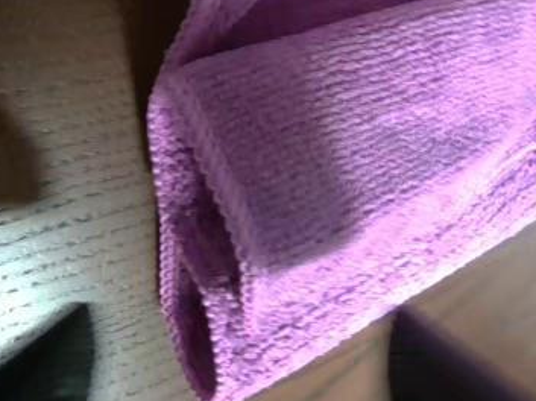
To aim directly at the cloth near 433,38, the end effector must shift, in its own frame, up.
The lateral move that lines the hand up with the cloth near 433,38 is 4.8 cm right.
